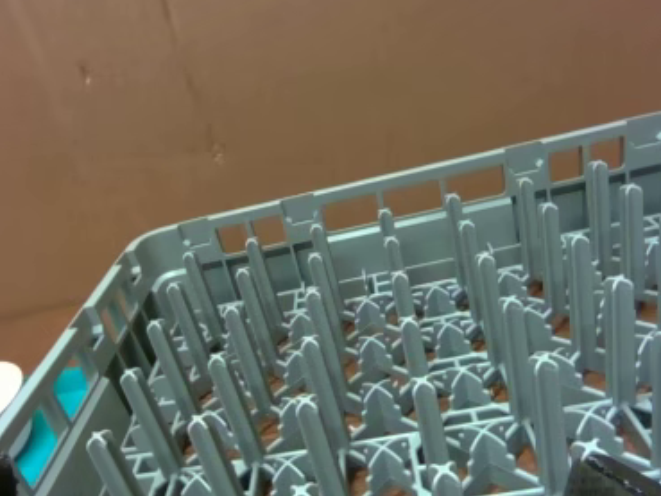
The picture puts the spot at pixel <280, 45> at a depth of fifty-six centimetres.
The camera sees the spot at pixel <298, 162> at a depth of sixty centimetres.
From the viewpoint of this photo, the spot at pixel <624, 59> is fifty-six centimetres away.
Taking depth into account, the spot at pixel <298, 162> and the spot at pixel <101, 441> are thirty-eight centimetres apart.
